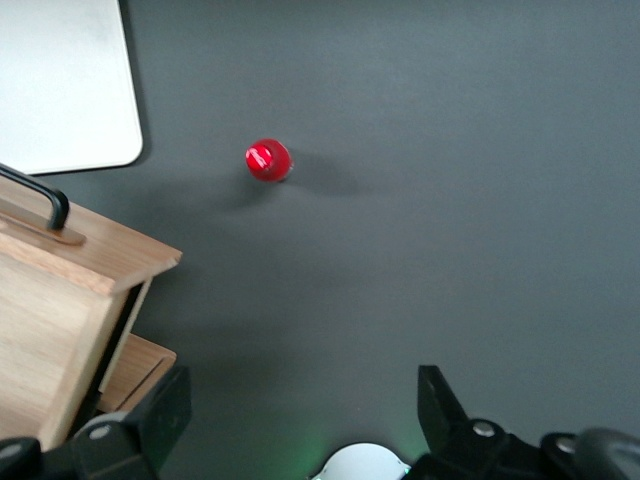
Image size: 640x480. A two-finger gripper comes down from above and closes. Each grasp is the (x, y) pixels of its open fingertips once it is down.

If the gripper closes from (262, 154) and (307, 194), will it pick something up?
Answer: No

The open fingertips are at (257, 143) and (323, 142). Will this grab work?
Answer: No

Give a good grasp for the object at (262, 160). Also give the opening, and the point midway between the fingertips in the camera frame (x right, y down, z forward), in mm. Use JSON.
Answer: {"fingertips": [[241, 138], [288, 179]], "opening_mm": 68, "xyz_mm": [-67, -92, 432]}

